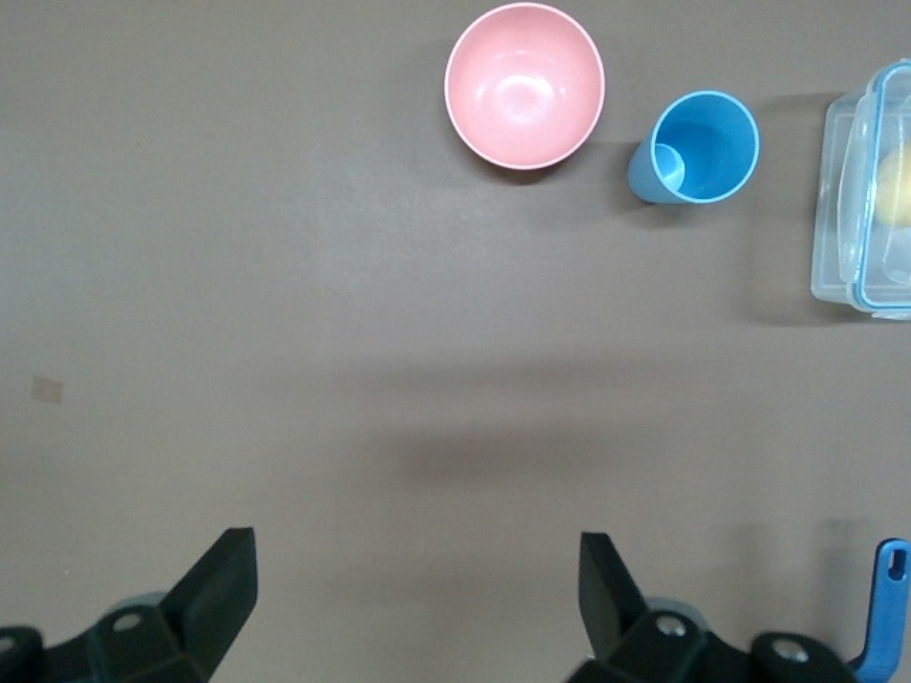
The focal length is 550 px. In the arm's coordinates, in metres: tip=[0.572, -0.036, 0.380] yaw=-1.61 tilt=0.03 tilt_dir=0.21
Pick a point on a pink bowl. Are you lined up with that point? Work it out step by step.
Pink bowl: pixel (523, 88)
Going straight down, the gripper lands at: (447, 368)
Offset right in the picture ~ 0.074 m
Offset up in the picture ~ 0.259 m
Picture right, in the arm's axes = (cos(yaw), sin(yaw)) = (cos(-1.61), sin(-1.61)) = (-0.039, -0.999)
Picture up, in the arm's axes = (-sin(yaw), cos(yaw)) = (0.999, -0.039)
Move = offset right * picture right + offset up * picture up = 0.074 * (-0.039, -0.999) + 0.259 * (0.999, -0.039) = (0.256, -0.084) m
Goal = tip + move = (0.572, -0.036) + (0.256, -0.084) = (0.828, -0.120) m
Length of the move = sqrt(0.256**2 + (-0.084)**2) = 0.269 m
Lined up (within 0.02 m)? 0.269 >= 0.02, so no
